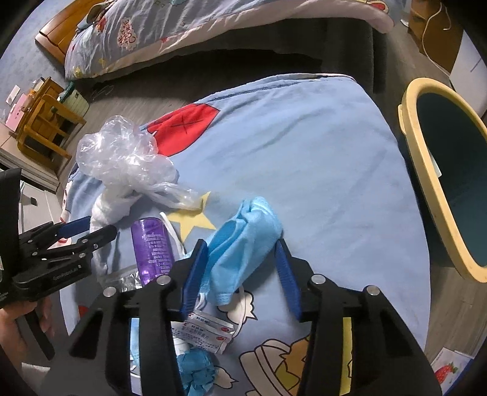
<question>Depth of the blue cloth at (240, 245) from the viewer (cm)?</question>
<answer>10.8 cm</answer>
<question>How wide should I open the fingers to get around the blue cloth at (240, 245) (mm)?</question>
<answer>35 mm</answer>
